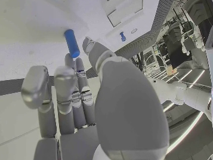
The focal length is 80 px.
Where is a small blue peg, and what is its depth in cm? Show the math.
Location: (71, 43)
Opposite edges: (67, 29), (76, 57)
Apparent span = sqrt((76 - 67)**2 + (57 - 29)**2) = 29 px
True span ~ 4.7 cm
Distance = focal length * true span / apparent span = 80 * 4.7 / 29 = 13.0 cm
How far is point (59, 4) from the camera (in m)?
0.082
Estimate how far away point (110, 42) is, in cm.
24.9
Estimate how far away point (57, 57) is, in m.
0.191
